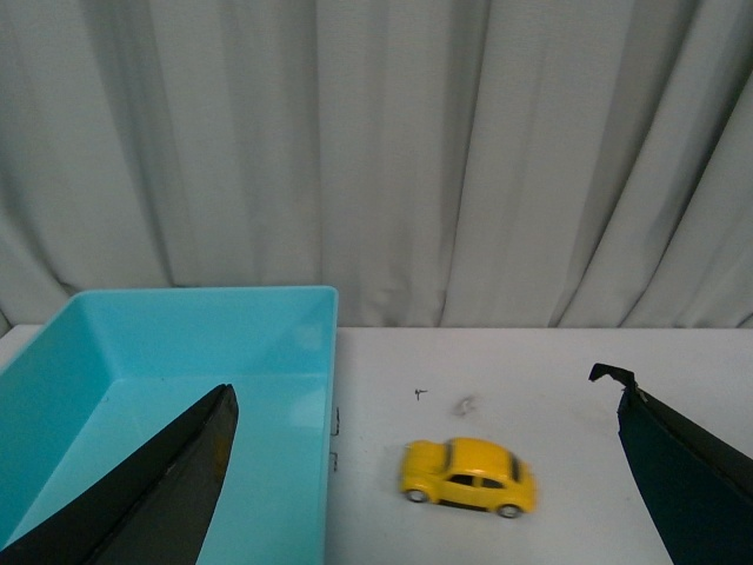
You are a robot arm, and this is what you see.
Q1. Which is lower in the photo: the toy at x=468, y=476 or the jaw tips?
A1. The toy at x=468, y=476 is lower in the photo.

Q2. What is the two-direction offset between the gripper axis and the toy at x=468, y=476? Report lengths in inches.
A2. Shift 2.4 in to the right and 9.0 in down.

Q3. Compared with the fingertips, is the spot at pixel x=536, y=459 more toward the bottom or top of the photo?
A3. The spot at pixel x=536, y=459 is closer to the bottom edge than the fingertips.

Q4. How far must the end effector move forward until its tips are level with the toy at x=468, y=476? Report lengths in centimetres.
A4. About 15.7 cm along the axis.

